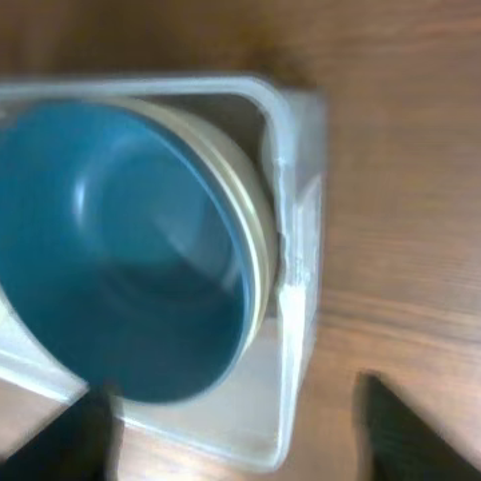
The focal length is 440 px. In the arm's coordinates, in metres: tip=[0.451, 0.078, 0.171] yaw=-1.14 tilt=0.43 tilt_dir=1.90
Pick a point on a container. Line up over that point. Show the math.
Container: at (233, 422)
Where the gripper would land: (360, 192)
Error right in the picture ≈ -0.041 m
Error up in the picture ≈ -0.114 m
Picture right, in the arm's axes = (cos(yaw), sin(yaw)) = (cos(-1.14), sin(-1.14)) = (0.418, -0.909)
Picture up, in the arm's axes = (-sin(yaw), cos(yaw)) = (0.909, 0.418)
Move = error right * picture right + error up * picture up = -0.041 * (0.418, -0.909) + (-0.114) * (0.909, 0.418) = (-0.121, -0.010) m
Goal = tip + move = (0.451, 0.078) + (-0.121, -0.010) = (0.330, 0.068) m
Length of the move = sqrt((-0.121)^2 + (-0.010)^2) = 0.121 m
Lined up already (within 0.02 m)? 0.121 >= 0.02, so no
